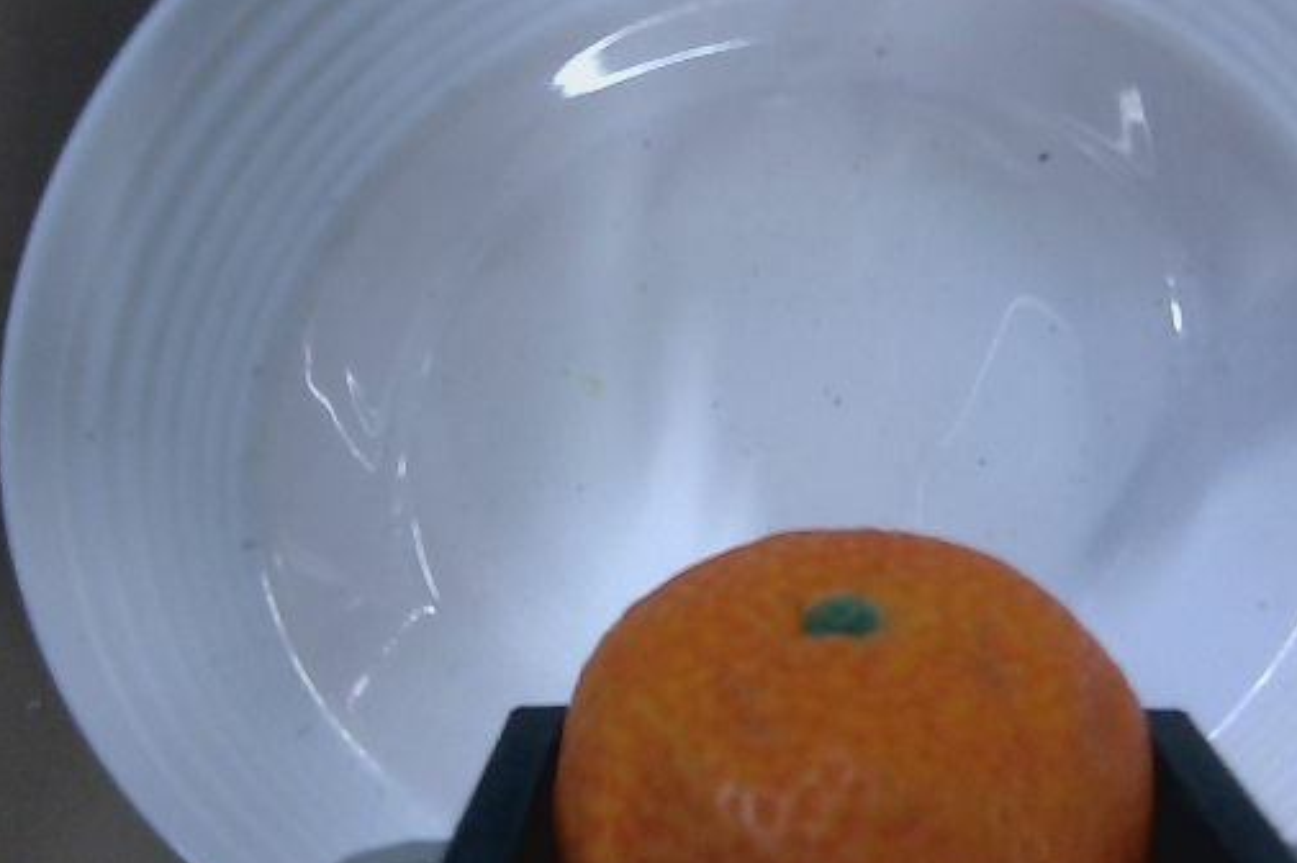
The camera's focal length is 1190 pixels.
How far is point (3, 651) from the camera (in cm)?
21.0
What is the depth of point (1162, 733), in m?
0.141
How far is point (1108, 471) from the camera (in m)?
0.206
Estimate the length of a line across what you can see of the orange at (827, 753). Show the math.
Real size ≈ 6.4 cm
Endpoints: (561, 753), (1149, 753)
Apparent size = 1149 − 561 = 588 px
